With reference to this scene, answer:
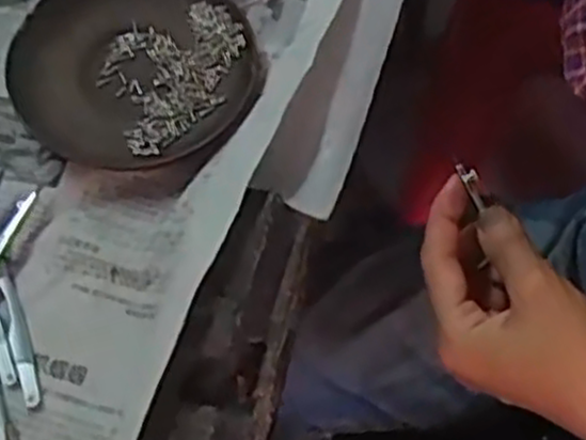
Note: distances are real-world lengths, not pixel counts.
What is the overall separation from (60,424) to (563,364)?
209 millimetres

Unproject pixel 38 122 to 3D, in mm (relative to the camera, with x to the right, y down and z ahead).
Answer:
(-115, -45, 387)

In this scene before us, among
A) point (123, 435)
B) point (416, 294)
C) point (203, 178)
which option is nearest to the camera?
point (123, 435)

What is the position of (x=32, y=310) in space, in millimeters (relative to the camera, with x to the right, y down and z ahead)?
(-114, 39, 378)

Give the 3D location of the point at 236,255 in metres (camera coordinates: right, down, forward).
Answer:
(-0.024, 0.015, 0.365)

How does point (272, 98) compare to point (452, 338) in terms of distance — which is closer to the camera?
point (452, 338)

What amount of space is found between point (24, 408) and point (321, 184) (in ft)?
0.534

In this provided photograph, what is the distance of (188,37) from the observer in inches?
16.58

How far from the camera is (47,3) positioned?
1.348ft

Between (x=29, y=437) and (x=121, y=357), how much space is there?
0.048 meters

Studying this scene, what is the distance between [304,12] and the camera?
42.8 cm

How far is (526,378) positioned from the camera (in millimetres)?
347

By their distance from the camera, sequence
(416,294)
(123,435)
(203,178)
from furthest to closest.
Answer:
1. (416,294)
2. (203,178)
3. (123,435)

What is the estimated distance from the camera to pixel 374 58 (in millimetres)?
430

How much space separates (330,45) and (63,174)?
0.144m

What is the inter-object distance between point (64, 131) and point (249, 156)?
0.084 m

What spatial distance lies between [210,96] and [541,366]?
197mm

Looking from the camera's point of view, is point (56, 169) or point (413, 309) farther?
point (413, 309)

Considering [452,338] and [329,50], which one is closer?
[452,338]

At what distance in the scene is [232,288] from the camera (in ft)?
1.186

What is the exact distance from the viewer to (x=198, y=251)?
369mm

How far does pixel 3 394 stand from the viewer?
1.190ft

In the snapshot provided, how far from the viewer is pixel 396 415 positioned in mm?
469
